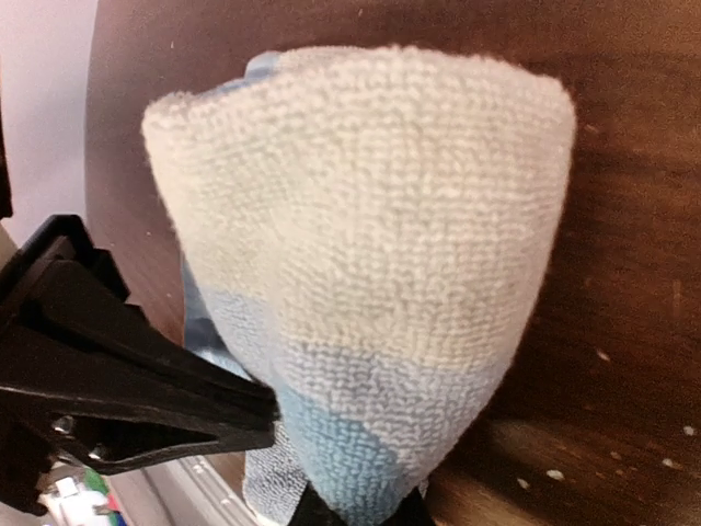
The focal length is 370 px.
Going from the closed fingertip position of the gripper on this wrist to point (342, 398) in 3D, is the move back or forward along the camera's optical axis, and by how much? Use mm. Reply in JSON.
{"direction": "back", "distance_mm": 35}

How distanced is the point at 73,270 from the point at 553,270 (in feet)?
0.423

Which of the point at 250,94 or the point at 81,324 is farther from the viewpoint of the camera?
the point at 81,324

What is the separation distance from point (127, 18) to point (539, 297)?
0.361 meters

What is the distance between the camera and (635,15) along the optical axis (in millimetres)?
45

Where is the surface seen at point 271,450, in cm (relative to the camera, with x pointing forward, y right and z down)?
(10.3, -2.6, 5.9)

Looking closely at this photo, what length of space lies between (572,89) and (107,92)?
0.390m

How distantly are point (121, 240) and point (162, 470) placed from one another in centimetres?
31.1

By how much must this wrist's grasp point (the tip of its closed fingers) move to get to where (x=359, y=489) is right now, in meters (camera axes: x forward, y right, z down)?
(-0.035, -0.001, -0.014)

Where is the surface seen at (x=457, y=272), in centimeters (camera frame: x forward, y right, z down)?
(5.1, 1.4, 0.2)

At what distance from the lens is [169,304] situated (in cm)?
22.0

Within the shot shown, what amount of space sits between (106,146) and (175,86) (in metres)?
0.197

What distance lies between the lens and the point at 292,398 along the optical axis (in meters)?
0.062

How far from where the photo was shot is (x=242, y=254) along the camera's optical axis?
0.218ft

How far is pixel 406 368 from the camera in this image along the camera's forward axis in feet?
0.177

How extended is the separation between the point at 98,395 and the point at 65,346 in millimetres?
17

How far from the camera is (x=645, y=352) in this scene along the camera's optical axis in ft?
0.186

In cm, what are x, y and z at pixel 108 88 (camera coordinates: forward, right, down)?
(28.2, -24.3, -17.0)

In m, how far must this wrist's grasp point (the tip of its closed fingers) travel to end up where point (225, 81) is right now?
0.147

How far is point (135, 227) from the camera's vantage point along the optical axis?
0.251 m

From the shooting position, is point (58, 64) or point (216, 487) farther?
point (58, 64)

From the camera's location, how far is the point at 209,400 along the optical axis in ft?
0.279

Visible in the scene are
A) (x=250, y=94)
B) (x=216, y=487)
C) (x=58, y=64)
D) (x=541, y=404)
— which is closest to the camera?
(x=250, y=94)

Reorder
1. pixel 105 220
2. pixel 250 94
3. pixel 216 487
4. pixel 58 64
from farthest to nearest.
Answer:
1. pixel 58 64
2. pixel 105 220
3. pixel 216 487
4. pixel 250 94

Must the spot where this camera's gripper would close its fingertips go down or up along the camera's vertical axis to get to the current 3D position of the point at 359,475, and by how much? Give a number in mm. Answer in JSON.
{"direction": "up", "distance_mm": 18}

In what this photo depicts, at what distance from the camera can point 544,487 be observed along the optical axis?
75mm

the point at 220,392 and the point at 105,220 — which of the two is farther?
the point at 105,220
